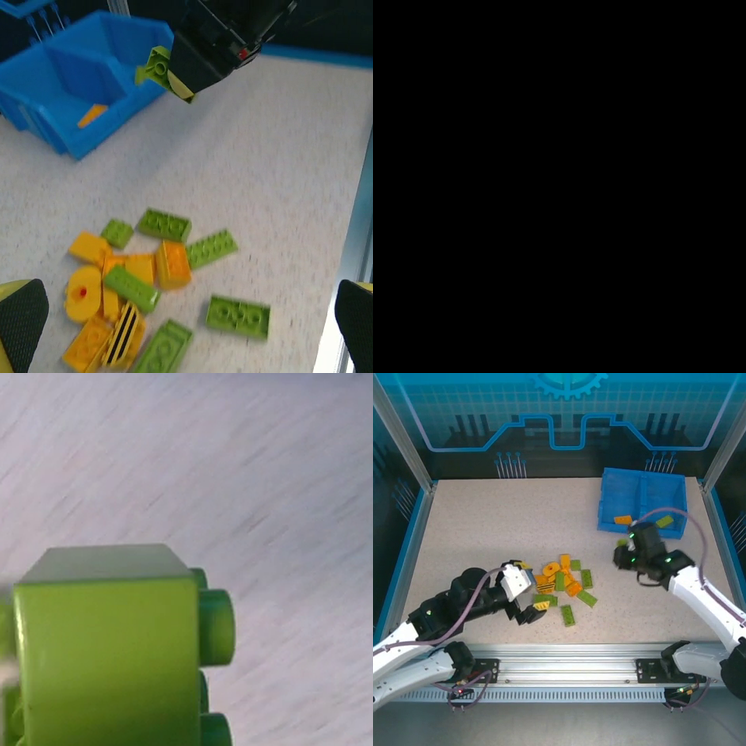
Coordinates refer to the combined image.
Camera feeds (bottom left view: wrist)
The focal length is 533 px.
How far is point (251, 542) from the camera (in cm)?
25.9
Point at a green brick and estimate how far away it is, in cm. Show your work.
Pixel: (108, 687)
Endpoints: (28, 745), (200, 734)
Size in the image = sqrt((200 - 28)^2 + (745 - 734)^2) = 172 px
Physical size ≈ 1.9 cm
Distance from the camera = focal length * physical size / size in the image = 533 * 1.9 / 172 = 5.9 cm
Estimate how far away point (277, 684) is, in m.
0.244
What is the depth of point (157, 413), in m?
0.287
